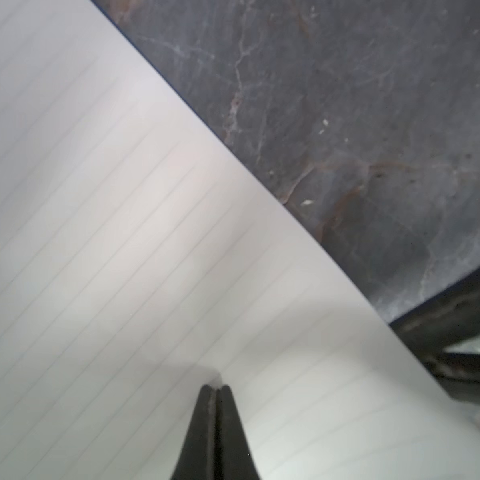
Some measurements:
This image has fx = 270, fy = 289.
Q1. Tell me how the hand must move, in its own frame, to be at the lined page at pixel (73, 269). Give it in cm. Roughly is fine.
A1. 5 cm left, 4 cm up and 2 cm forward

